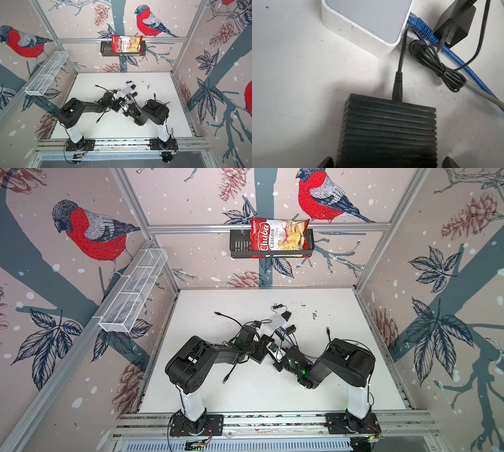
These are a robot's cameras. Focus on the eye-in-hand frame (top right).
<question>What's the range from the camera to the thin black lead seen at (398,85)? Report lengths in mm.</question>
<answer>114 mm from the camera.</answer>
<question>Estimate the left/right move needed to align the gripper with the switch seen at (389,133). Report lengths in mm.</question>
<answer>Close to 2 mm to the right.</answer>
<question>how far left or right do the fingers have to go to be in line with the black adapter seen at (455,20)
Report lengths in mm.</question>
<answer>Maybe 71 mm to the right.</answer>
<question>what sideways move puts the gripper in line with the thin black lead seen at (398,85)? Report lengths in mm.</question>
<answer>Something like 10 mm to the right.</answer>
<question>Does the white box seen at (371,0) lie on the left-hand or right-hand side of the gripper?</question>
<answer>Looks like left.</answer>
